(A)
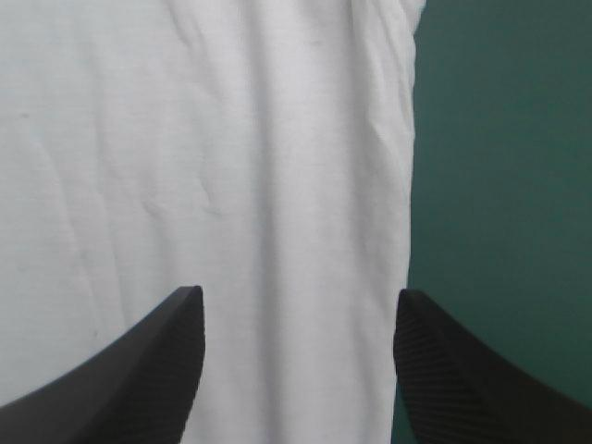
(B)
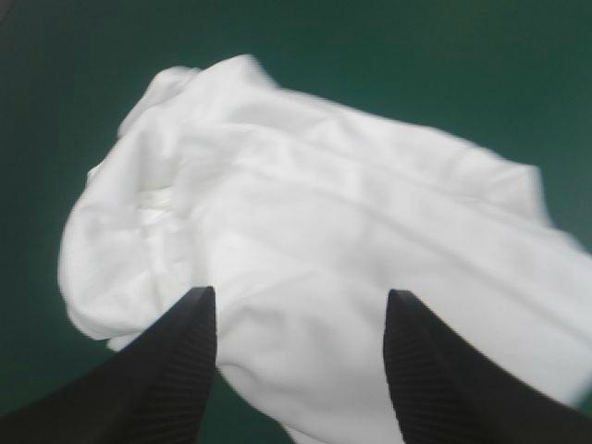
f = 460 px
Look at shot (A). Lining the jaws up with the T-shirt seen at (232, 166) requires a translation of thirty millimetres to the left and fourteen millimetres up.
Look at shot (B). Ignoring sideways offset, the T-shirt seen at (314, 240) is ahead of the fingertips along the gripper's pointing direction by one hundred twenty-five millimetres.
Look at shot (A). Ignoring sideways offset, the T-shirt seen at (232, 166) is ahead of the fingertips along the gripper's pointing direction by one hundred millimetres.
